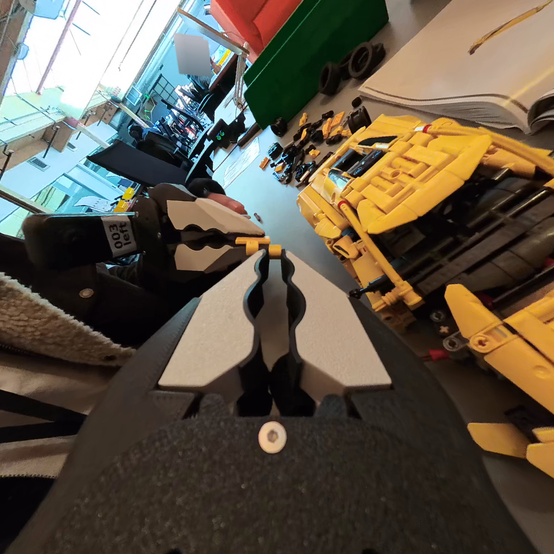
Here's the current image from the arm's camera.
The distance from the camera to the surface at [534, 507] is 9.4 cm.
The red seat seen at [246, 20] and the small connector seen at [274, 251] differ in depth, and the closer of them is the small connector.
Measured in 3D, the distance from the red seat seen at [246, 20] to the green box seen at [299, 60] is 57.8 cm.
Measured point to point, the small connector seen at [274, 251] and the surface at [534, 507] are 16.0 cm apart.
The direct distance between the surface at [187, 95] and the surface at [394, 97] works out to 427.7 cm.
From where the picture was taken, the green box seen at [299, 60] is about 43.1 cm away.
